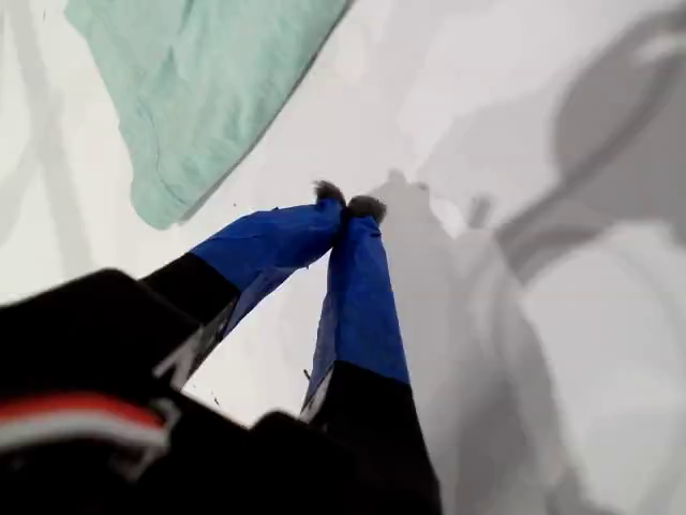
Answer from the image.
farther from viewpoint pixel <194, 86> vs pixel <555, 264>: Pixel <194, 86>.
pixel <145, 123> depth: 11.9 inches.
pixel <490, 430> depth: 7.7 inches.
